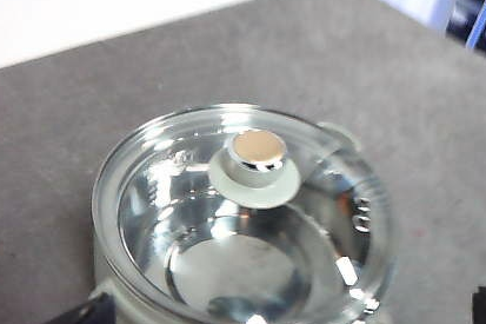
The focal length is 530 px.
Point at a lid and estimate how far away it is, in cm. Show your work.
Location: (224, 186)
Endpoints: (97, 182), (390, 258)
Span in the image = sqrt((390 - 97)**2 + (258 - 182)**2) = 303 px
Physical span ~ 23.5 cm
Depth = focal length * physical span / span in the image = 530 * 23.5 / 303 = 41.1 cm
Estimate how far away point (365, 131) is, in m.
0.75
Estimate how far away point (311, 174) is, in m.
0.51
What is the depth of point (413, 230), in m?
0.63
